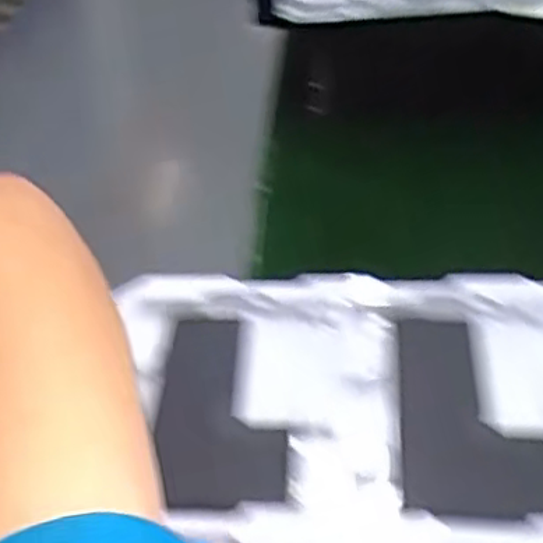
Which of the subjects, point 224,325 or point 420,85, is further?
point 420,85

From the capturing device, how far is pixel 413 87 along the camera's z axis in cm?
62.8

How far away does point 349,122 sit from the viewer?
2.202 ft

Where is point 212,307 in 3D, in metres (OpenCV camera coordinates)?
(-0.028, 0.017, 0.386)

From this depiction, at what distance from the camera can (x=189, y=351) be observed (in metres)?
0.373

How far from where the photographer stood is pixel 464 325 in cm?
37.3

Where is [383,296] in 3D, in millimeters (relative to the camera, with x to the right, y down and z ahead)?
(52, 12, 382)

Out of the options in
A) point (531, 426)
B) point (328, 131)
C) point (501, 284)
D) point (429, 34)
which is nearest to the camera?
point (531, 426)

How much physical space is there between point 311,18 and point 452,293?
304 millimetres

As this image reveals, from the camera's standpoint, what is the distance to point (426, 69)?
614 mm

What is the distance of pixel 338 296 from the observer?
0.385 metres

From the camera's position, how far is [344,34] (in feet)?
1.983

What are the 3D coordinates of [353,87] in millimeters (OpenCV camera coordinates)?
(64, -144, 639)

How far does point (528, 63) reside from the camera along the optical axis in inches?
23.87

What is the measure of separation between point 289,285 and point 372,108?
30.6 cm

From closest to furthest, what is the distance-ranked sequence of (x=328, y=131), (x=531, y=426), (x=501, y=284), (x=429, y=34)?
(x=531, y=426) → (x=501, y=284) → (x=429, y=34) → (x=328, y=131)

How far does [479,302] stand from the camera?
0.377 meters

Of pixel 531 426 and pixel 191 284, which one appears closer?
pixel 531 426

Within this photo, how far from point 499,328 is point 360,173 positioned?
370mm

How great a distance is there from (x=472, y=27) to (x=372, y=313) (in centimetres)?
30.0

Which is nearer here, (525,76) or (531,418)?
(531,418)

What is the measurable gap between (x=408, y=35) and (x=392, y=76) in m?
0.036

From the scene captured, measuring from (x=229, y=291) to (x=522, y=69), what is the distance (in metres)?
0.340
